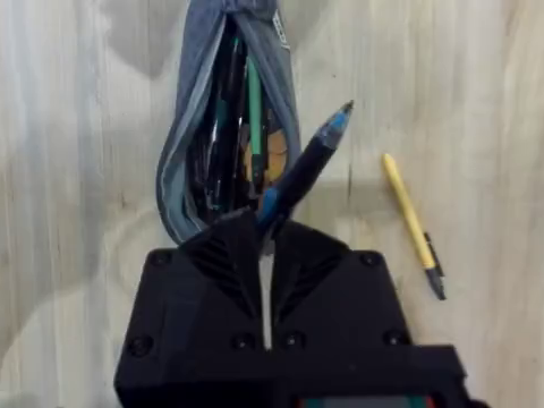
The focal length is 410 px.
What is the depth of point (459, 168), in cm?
37.7
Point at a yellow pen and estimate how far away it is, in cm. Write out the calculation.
Pixel: (411, 222)
Edges: (386, 154), (444, 299)
Span in the image = √((444 - 386)² + (299 - 154)²) = 156 px
Actual span ≈ 14.4 cm
Distance = focal length × actual span / span in the image = 410 × 14.4 / 156 = 37.8 cm
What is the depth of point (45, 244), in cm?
38.9
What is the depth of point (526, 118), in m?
0.373
